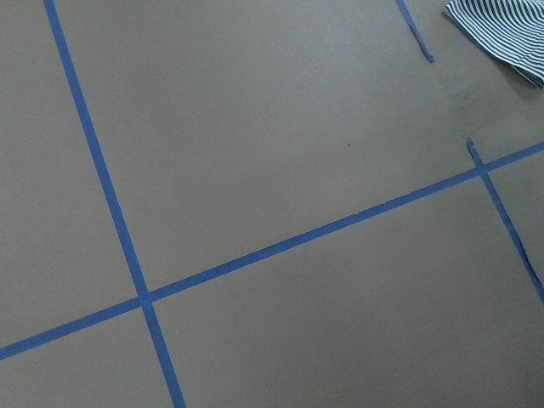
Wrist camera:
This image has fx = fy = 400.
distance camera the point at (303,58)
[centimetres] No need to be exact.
46 centimetres
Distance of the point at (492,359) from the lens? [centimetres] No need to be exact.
42 centimetres
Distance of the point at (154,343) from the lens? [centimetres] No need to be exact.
37 centimetres
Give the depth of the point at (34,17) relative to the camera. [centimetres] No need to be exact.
42 centimetres
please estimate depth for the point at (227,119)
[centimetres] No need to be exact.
43 centimetres
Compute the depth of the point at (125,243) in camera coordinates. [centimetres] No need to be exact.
39 centimetres
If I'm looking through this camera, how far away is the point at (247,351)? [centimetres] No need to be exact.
38 centimetres
